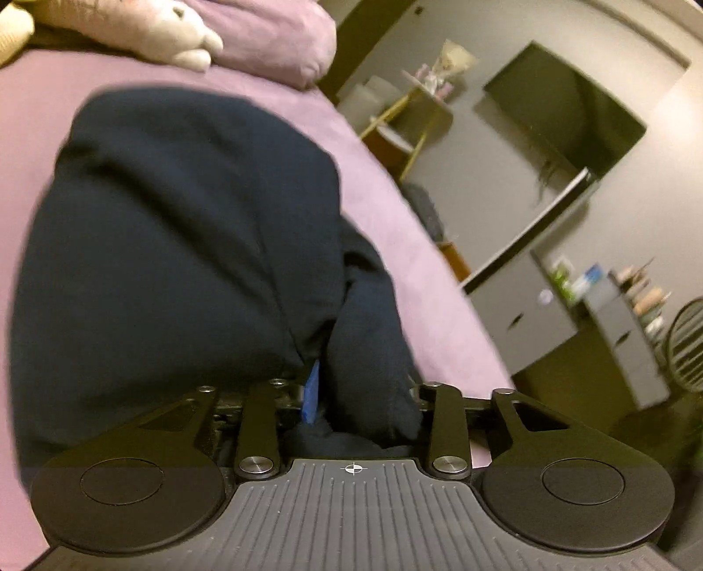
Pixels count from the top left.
farther from lens, the purple pillow @ [273, 39] or the dark TV @ [567, 118] ... The dark TV
measured depth of the purple bed @ [395, 211] ... 0.60 m
sensor-to-point [342, 15] distance ... 2.76 m
distance from the dark TV @ [567, 118] to the side table @ [413, 118] ... 1.13 m
foreground pick, point [534, 332] vs the side table @ [413, 118] ... Point [534, 332]
